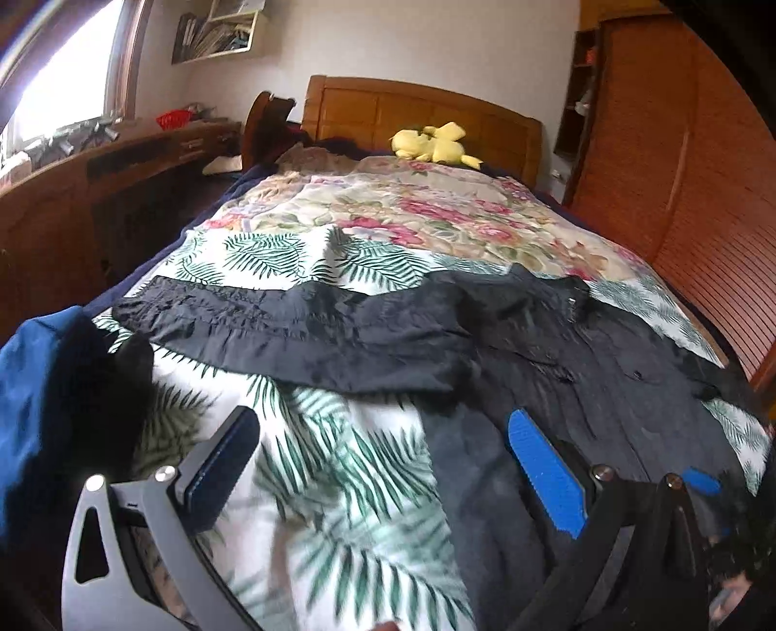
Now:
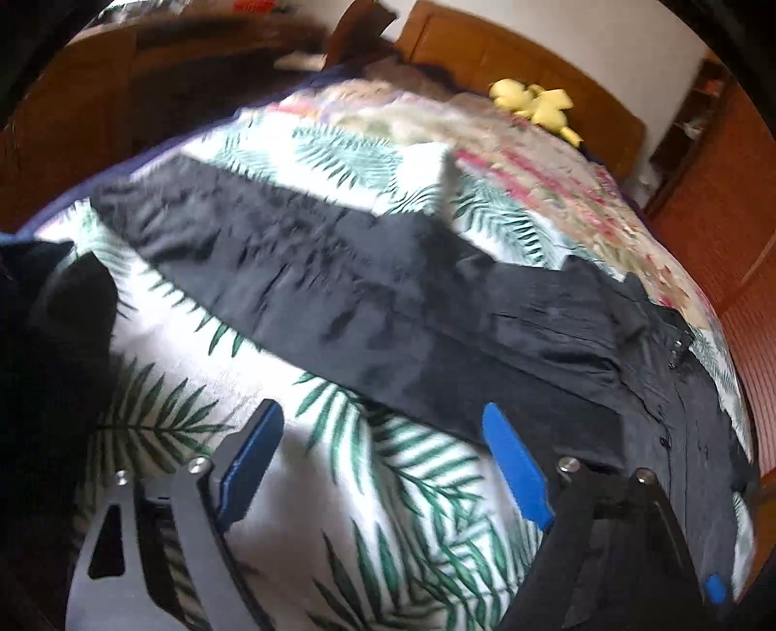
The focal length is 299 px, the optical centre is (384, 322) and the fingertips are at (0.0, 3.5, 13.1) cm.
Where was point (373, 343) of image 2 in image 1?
[278, 354]
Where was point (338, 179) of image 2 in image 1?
[260, 272]
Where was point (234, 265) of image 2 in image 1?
[206, 335]
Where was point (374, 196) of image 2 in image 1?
[284, 278]
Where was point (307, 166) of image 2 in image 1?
[238, 269]
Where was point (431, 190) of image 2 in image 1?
[319, 264]
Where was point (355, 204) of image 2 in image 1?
[272, 287]
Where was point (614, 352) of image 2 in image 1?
[459, 326]
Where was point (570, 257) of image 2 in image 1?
[426, 275]
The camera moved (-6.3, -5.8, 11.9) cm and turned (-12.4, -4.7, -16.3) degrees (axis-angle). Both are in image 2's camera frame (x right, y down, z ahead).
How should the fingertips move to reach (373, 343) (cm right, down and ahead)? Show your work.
In image 1: (278, 354)
Lens distortion: small
Corrected for the turn = (278, 354) rotated by (12.4, 4.7, 16.3) degrees = (308, 263)
Disparity in y = 263 - 343 = -80 px
Pixels from centre = 263 - 322 = -59 px
Depth = (focal length * move down - pixels from centre * move ahead) / disparity = (299 * (-5.8) - (-59) * 11.9) / (-80) = (-1734.2 - (-702.1)) / (-80) = -1032.1 / (-80) = 12.9 cm
Right of the camera = (x - centre x) * depth / focal length = (373 - 384) * 12.9 / 299 = -0.5 cm
Down from the camera = (y - centre y) * depth / focal length = (343 - 322) * 12.9 / 299 = 0.9 cm
Offset = (right, down, depth) - fingertips = (-0.5, 0.9, 12.9) - (0.0, 3.5, 13.1) = (-0.5, -2.6, -0.2) cm
Would closing now pinch that exact spot? no
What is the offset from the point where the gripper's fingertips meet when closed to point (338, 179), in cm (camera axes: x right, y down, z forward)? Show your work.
In image 1: (260, 272)
Lens distortion: too large to triangulate
Depth by eye: about 24.3 cm
Right of the camera: about -4.1 cm
Down from the camera: about -12.8 cm
Offset = (right, down, depth) - fingertips = (-4.1, -12.8, 24.3) - (0.0, 3.5, 13.1) = (-4.1, -16.3, 11.2) cm
Would closing now pinch that exact spot? no
